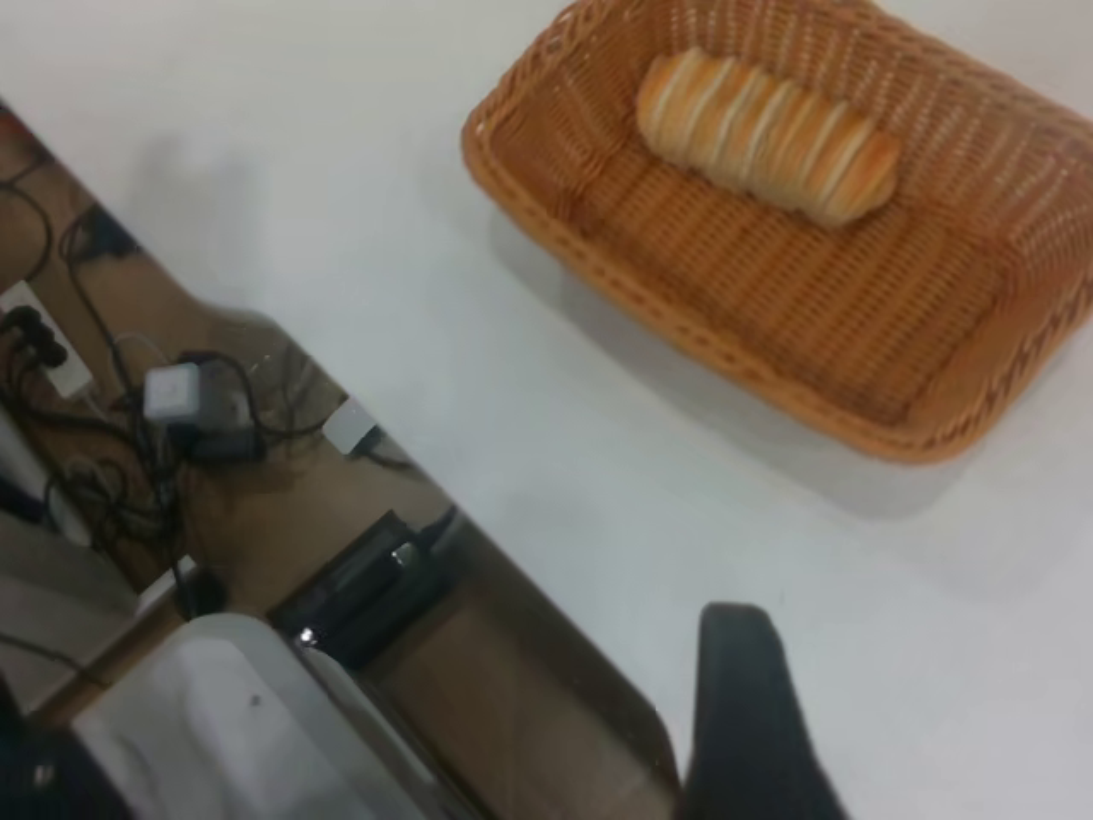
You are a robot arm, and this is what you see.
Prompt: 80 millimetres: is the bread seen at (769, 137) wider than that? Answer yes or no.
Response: No

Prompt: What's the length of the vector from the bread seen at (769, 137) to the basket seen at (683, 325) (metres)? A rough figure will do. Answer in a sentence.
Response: The straight-line distance between the bread seen at (769, 137) and the basket seen at (683, 325) is 0.13 metres.

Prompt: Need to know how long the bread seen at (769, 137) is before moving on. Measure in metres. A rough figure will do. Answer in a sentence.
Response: Along its longest axis, the bread seen at (769, 137) measures 0.15 metres.

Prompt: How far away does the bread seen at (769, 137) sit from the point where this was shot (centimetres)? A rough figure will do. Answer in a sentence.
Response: Relative to the camera, the bread seen at (769, 137) sits at a depth of 54 centimetres.

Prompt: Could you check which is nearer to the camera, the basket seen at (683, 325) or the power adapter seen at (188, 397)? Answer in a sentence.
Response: Weighing the basket seen at (683, 325) against the power adapter seen at (188, 397) for camera distance, the nearer is the basket.

